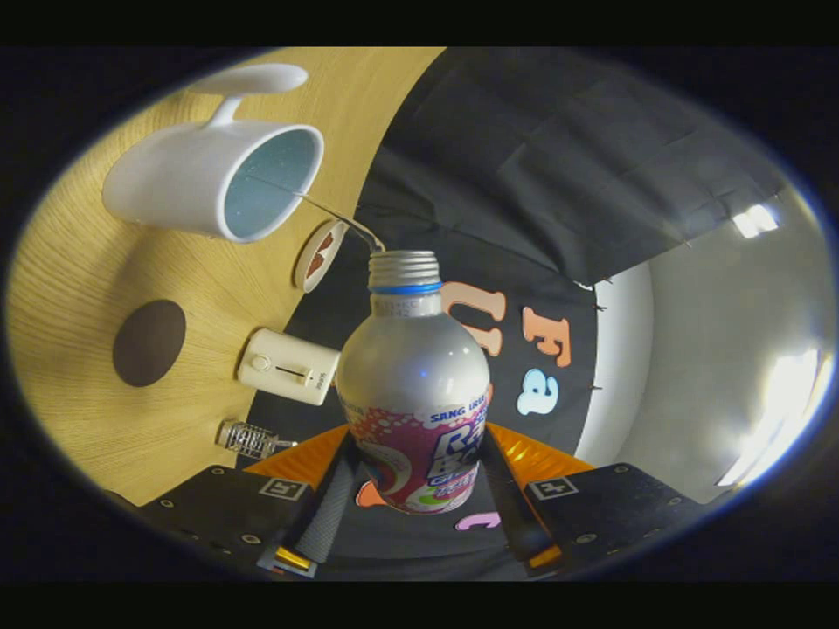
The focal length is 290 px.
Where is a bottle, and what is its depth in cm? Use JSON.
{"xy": [414, 372], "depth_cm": 9.6}
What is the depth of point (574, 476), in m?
0.07
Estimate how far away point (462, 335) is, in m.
0.11
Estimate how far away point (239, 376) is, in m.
0.47
